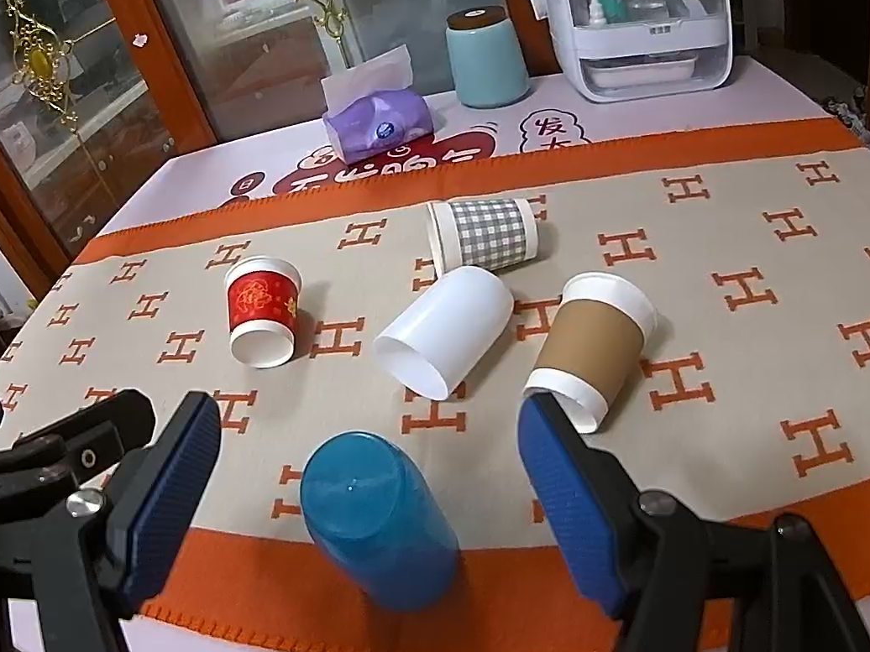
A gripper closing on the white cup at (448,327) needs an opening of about 61 mm.
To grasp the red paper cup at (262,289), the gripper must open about 58 mm.
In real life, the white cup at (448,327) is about 106 mm long.
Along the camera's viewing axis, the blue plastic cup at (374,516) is 201 mm out.
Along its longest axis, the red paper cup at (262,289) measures 98 mm.
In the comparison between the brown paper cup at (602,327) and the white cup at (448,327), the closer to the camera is the brown paper cup.
